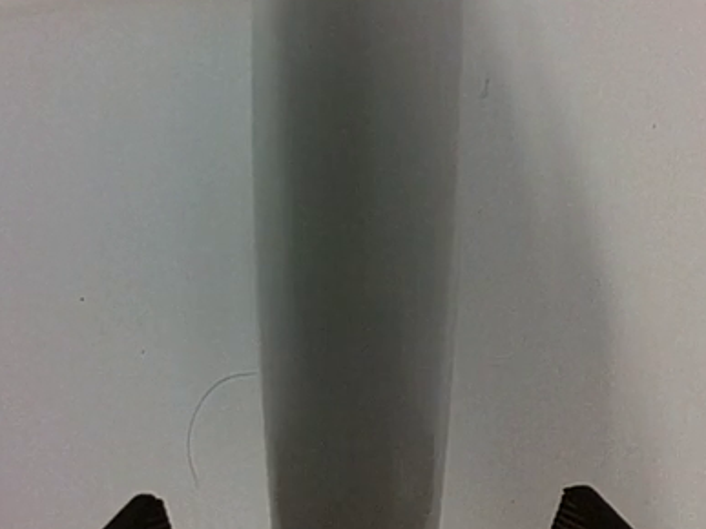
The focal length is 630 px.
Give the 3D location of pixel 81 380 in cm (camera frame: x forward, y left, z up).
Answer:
(23.4, 10.9, -4.8)

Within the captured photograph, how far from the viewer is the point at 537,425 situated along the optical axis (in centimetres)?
20.8

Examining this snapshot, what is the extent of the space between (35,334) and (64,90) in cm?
11.2

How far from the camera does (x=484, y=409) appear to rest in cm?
21.2

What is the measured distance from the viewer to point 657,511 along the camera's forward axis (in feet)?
0.64

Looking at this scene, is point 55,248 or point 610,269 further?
point 55,248

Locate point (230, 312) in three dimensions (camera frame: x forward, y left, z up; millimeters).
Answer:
(231, 45, -18)

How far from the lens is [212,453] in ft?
0.73

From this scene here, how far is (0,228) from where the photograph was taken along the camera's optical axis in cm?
25.3

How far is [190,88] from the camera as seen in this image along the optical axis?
0.25 m

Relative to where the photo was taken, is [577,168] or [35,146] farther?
[35,146]

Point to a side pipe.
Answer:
(358, 134)

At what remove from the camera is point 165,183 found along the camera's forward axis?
24.5 cm

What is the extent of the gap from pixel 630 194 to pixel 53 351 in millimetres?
235

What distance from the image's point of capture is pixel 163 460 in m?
0.22

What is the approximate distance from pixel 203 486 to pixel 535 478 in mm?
119

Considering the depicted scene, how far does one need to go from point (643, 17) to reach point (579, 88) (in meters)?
0.05
